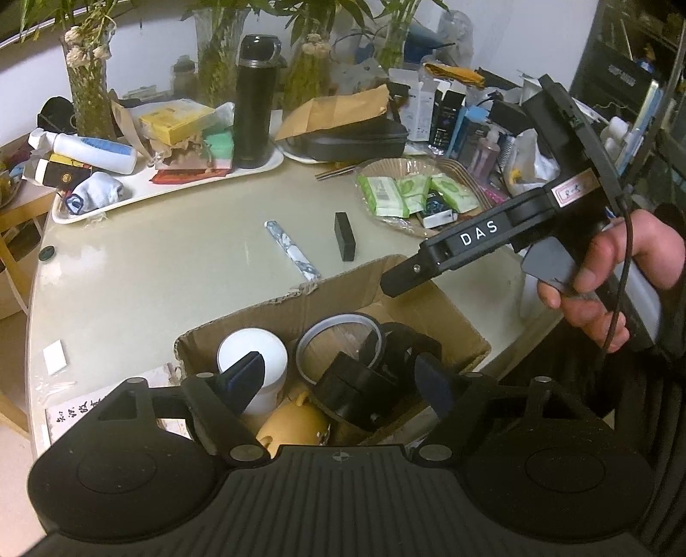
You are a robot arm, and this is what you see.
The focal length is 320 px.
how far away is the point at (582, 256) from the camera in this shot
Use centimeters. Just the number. 16.4
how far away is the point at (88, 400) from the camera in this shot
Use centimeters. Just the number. 22.3
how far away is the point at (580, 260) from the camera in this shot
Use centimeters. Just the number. 16.7
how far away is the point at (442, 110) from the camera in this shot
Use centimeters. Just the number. 65.1
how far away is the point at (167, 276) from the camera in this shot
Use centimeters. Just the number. 34.7
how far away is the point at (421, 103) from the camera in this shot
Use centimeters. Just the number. 64.6
